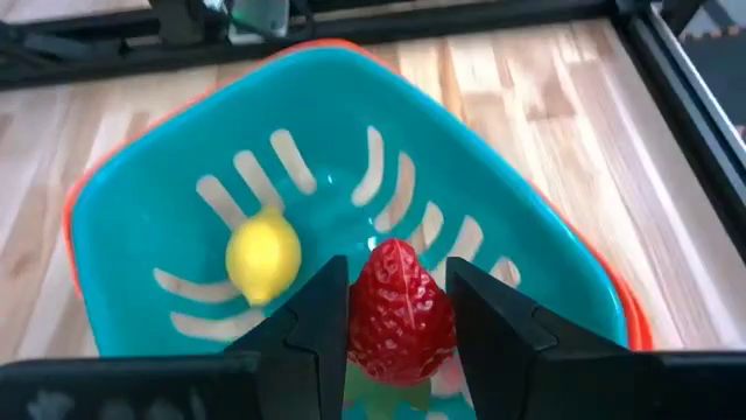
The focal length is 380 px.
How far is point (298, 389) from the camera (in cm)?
5.0
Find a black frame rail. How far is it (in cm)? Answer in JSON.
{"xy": [167, 36], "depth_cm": 32.7}
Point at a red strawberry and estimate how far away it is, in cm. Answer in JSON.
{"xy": [402, 328], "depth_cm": 9.2}
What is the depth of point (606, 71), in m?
0.302
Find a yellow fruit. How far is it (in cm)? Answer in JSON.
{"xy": [262, 252], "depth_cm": 21.4}
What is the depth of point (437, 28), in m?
0.331
